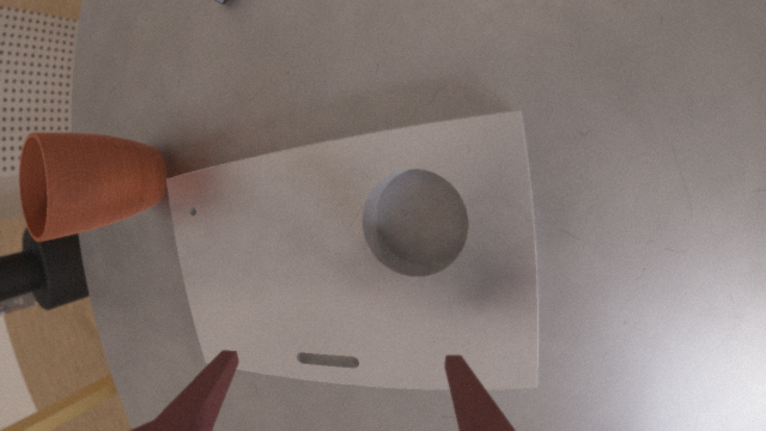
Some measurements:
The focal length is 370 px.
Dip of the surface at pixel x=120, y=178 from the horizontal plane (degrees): 85
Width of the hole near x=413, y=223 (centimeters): 3.9
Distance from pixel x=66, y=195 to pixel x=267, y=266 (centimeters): 10.1
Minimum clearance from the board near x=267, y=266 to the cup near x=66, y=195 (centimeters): 1.5
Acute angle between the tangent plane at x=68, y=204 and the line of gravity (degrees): 1
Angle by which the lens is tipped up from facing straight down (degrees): 20
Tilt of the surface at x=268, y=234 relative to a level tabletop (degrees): 0
